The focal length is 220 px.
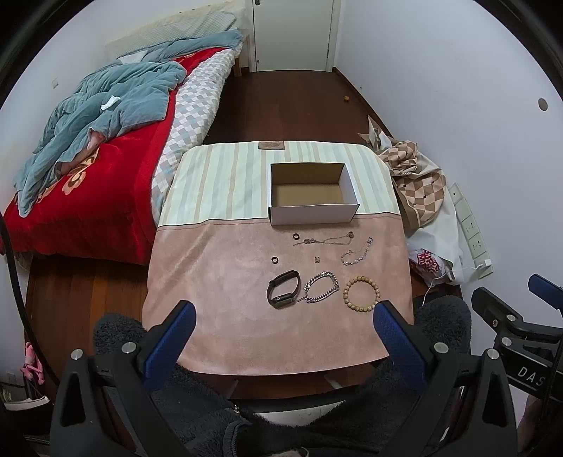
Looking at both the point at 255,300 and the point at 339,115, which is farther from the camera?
the point at 339,115

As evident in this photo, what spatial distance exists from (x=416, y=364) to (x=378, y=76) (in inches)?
70.03

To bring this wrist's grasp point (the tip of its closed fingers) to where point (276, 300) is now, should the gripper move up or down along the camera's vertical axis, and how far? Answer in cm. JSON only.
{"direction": "down", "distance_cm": 7.6}

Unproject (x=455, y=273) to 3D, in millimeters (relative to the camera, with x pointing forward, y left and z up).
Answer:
(661, -700, -141)

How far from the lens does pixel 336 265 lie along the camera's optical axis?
1.401 ft

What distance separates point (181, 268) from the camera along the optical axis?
0.414 m

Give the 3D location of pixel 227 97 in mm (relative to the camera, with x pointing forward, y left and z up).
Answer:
(1566, 495, 1251)

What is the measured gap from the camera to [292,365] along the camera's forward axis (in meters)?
0.336

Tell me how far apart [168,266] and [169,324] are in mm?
383

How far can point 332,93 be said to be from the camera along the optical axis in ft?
5.348

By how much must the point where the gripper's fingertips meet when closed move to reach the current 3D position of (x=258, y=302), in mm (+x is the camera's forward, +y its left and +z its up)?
(259, 46, -85)

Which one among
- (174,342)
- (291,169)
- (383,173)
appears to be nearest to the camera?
(174,342)

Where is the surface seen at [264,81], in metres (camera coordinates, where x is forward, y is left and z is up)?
(1.741, 0.188, 1.588)

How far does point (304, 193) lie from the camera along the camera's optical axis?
19.84 inches

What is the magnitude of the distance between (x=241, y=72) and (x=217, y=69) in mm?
1185

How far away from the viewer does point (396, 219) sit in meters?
0.481

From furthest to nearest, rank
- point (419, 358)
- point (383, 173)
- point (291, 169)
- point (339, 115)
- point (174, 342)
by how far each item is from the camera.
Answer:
point (339, 115) > point (383, 173) > point (291, 169) > point (174, 342) > point (419, 358)

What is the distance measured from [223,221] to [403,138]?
1.251 m

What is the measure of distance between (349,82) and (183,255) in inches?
85.46

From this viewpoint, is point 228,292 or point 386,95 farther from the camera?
point 386,95

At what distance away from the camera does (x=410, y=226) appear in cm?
78.2

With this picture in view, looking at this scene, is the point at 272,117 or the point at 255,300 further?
the point at 272,117

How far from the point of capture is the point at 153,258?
42.3 cm

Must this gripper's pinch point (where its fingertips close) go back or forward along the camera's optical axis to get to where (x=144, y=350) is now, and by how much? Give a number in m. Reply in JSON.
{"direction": "back", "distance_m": 0.066}

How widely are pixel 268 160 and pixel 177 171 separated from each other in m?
0.260

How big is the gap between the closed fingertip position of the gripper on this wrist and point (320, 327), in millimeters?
280

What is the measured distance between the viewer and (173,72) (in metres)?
0.682
